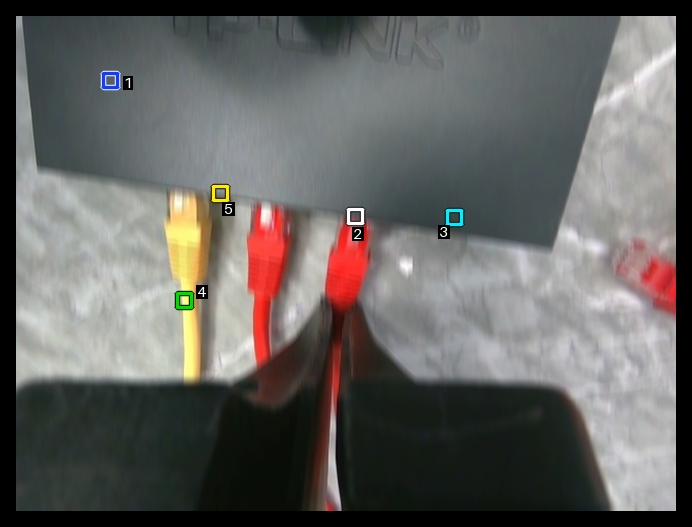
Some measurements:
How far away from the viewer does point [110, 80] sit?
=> Its depth is about 11.2 centimeters.
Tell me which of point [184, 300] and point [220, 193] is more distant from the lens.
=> Point [184, 300] is more distant.
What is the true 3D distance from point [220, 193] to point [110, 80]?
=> Around 4.2 centimeters, point to point.
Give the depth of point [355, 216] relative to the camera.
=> Close to 11.9 centimeters.
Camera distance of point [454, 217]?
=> That's 11.7 centimeters.
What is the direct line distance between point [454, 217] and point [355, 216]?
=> 2.9 centimeters or so.
